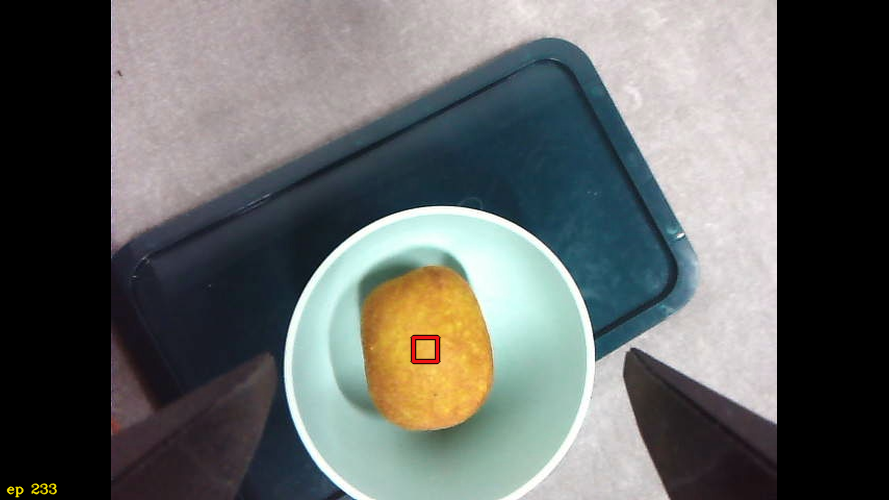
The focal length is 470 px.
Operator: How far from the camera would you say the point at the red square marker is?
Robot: 19.6 cm
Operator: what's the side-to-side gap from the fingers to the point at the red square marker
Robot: Left by 1.2 cm
